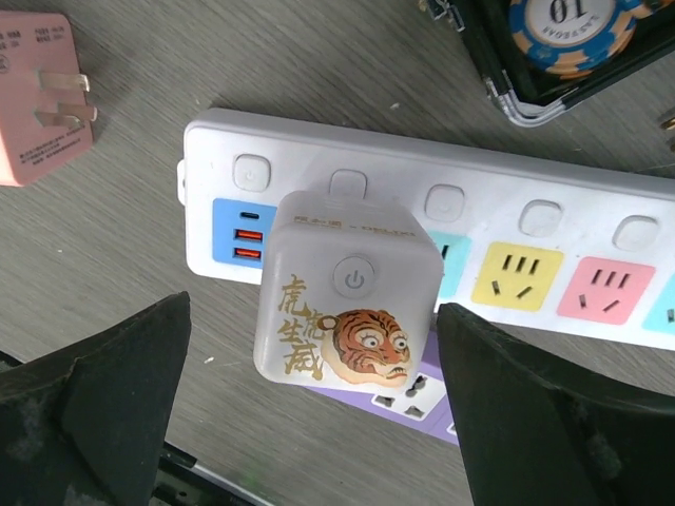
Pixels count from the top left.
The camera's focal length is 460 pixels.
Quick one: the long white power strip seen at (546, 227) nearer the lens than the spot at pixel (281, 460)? Yes
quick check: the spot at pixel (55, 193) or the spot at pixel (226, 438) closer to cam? The spot at pixel (55, 193)
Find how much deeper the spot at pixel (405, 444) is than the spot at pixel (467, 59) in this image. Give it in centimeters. 12.7 centimetres
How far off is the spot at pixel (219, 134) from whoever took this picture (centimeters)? 18.9 centimetres
